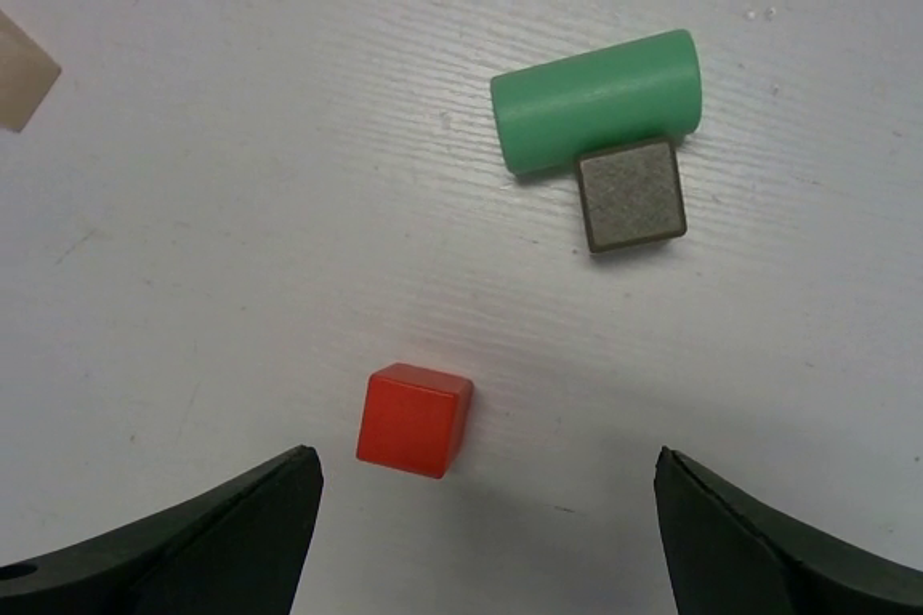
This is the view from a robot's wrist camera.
Would a person facing the camera see the pale green cylinder seen at (596, 100) to the right of the red cube seen at (414, 420)? no
Suppose the picture is drawn on a screen starting at its top row. Which shows up first, the grey-brown cube seen at (633, 192) or the red cube seen at (414, 420)? the grey-brown cube
If the robot finishes with the red cube seen at (414, 420) and moves on to the pale green cylinder seen at (596, 100), is its sideways motion in the image to the right or left? right
